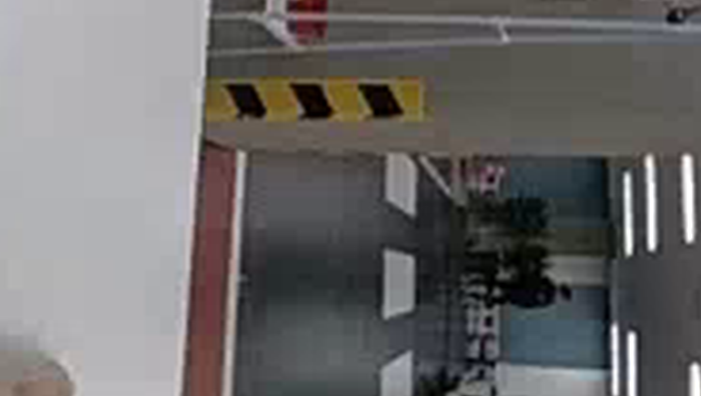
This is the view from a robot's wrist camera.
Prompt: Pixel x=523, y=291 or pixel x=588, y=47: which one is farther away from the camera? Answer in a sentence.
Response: Of pixel x=523, y=291 and pixel x=588, y=47, the more remote from the camera is pixel x=523, y=291.

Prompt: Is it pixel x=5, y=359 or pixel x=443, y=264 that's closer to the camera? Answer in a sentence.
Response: When pixel x=5, y=359 and pixel x=443, y=264 are compared by distance to the camera, the closer is pixel x=5, y=359.

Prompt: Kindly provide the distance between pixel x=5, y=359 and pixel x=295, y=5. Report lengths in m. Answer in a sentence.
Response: The actual distance between pixel x=5, y=359 and pixel x=295, y=5 is close to 1.77 meters.

